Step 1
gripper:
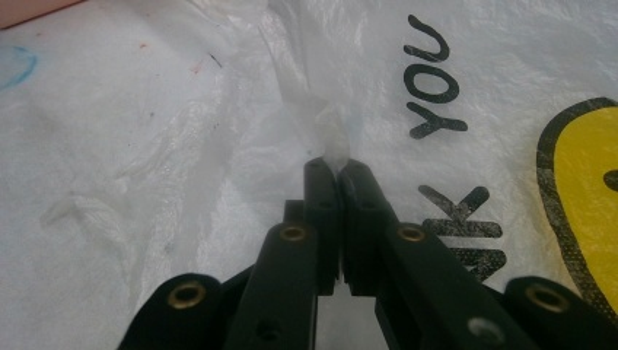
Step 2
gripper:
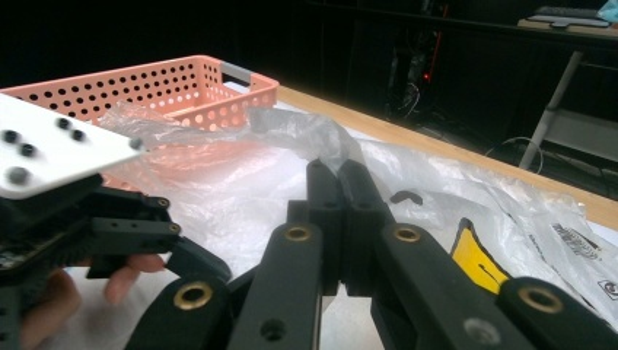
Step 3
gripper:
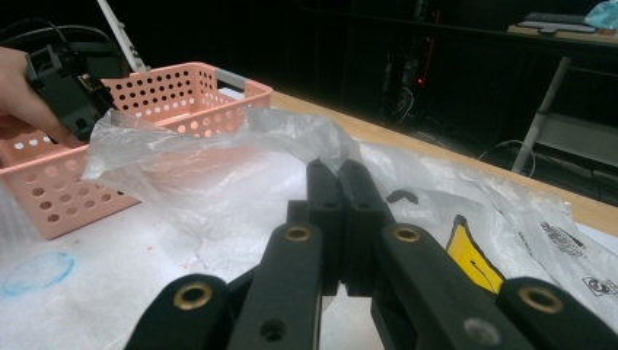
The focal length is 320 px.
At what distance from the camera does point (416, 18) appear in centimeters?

180

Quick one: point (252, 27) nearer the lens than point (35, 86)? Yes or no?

No.

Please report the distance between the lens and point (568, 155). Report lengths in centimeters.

137

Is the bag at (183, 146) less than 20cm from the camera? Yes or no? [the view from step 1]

Yes.

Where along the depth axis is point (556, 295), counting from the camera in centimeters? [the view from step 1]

6

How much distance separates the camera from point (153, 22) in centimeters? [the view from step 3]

121

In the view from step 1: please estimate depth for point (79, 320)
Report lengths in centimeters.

11

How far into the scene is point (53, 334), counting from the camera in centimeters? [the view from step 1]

11

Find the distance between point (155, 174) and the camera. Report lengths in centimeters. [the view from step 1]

14

